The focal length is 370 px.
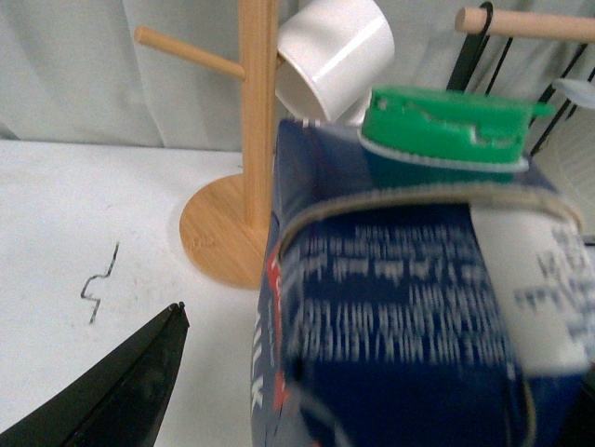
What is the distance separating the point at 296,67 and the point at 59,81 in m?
0.22

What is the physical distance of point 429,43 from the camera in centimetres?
28.7

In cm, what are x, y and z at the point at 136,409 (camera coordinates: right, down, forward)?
(-3.2, 3.6, 7.4)

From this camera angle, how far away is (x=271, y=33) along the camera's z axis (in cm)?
19.3

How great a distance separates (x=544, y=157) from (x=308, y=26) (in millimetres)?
182

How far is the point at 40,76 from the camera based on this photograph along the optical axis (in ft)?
0.99

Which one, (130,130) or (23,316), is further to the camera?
(130,130)

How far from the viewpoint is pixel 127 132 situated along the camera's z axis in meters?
0.36

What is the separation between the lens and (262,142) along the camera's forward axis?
0.24 meters

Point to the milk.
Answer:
(409,306)

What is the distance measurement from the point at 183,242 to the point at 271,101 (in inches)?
5.15

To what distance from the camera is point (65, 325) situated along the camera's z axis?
246 millimetres

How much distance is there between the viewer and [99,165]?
1.178 feet

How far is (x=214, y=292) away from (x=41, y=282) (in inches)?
4.91

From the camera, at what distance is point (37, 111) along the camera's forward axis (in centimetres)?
33.4

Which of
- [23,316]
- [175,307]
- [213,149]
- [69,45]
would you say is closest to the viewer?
[175,307]

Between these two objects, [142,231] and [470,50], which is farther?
[142,231]

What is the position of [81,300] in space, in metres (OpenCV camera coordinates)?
(-0.152, 0.050, 0.260)
